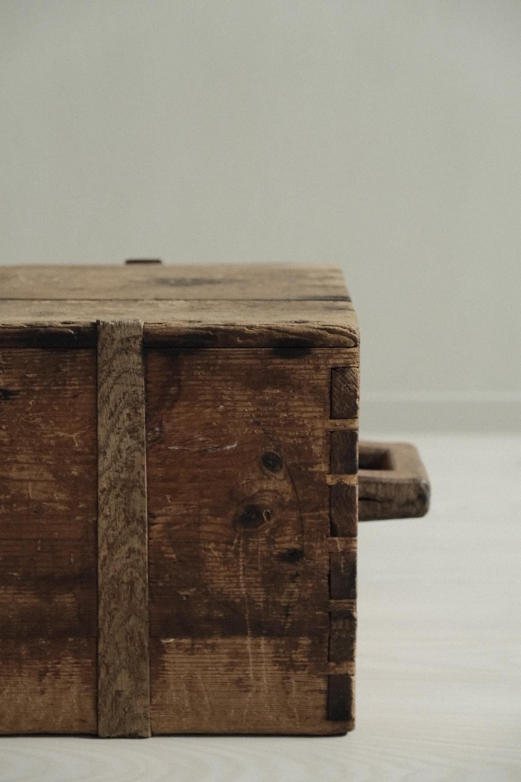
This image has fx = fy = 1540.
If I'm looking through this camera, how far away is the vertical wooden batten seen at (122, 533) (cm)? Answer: 124.8
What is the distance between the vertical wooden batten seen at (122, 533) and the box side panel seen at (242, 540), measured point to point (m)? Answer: 0.097
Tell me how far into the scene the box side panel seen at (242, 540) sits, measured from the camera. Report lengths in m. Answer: 1.256
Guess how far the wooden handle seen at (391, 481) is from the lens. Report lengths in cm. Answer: 141.7
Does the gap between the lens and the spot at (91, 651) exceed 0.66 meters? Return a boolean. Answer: True
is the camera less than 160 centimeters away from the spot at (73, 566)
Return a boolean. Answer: True
